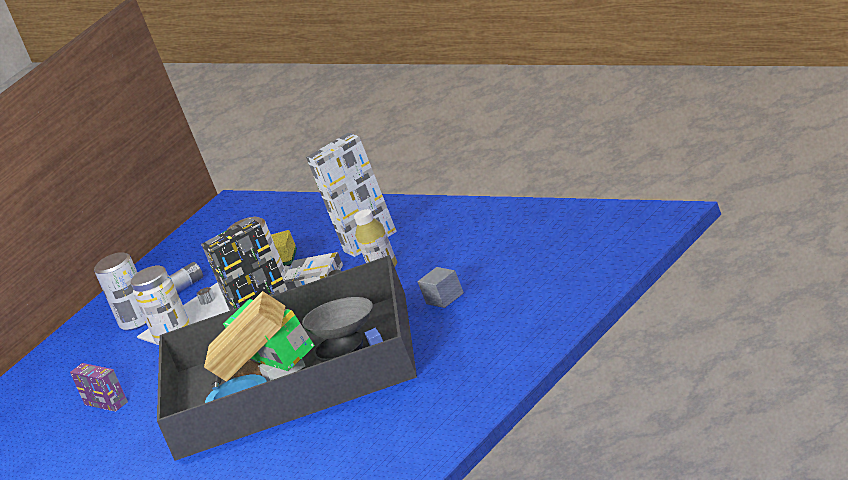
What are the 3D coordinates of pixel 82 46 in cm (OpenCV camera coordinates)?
(-60.6, -34.3, 526.5)

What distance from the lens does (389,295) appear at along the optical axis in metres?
4.839

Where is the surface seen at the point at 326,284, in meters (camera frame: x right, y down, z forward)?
(-0.158, 0.072, 4.823)

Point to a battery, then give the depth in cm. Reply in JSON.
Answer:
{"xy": [186, 276], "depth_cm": 514.4}

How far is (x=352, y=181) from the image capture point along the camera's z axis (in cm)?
500.1

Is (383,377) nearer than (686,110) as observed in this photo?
Yes

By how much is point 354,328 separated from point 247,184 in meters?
2.903

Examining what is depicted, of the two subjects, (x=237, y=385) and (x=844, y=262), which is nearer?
(x=237, y=385)

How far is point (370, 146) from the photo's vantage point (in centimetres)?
749.6

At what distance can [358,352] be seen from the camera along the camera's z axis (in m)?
4.548

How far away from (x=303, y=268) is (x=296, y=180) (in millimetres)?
2484

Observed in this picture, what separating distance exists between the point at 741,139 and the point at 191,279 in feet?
6.610

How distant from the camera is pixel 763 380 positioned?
579.8cm

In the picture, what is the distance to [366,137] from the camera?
7556 millimetres

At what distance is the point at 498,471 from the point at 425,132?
177.6 cm

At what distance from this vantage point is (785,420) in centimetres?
563.8

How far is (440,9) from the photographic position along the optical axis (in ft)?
25.275
